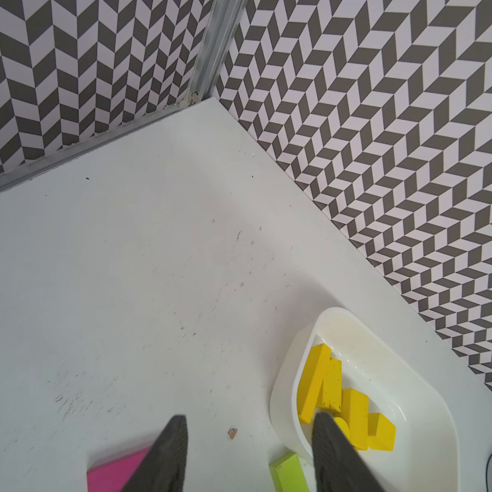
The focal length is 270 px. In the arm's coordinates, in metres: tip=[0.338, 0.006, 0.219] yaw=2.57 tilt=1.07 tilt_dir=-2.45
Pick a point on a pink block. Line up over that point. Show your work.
Pink block: at (118, 470)
Spot straight below the gripper: (127, 425)
Gap right in the image ≈ -0.004 m
Gap up in the image ≈ -0.030 m
Image right, in the arm's axes = (cos(yaw), sin(yaw)) = (cos(2.57), sin(2.57)) = (-0.841, 0.541)
Image up, in the arm's axes = (-sin(yaw), cos(yaw)) = (-0.541, -0.841)
Move = gap right · image right + gap up · image up = -0.004 · (-0.841, 0.541) + (-0.030) · (-0.541, -0.841) = (0.020, 0.023) m
Goal = tip + move = (0.338, 0.006) + (0.020, 0.023) = (0.358, 0.029) m
Length of the move = √(0.020² + 0.023²) = 0.030 m
Lined up before moving (within 0.02 m)? 0.030 ≥ 0.02, so no
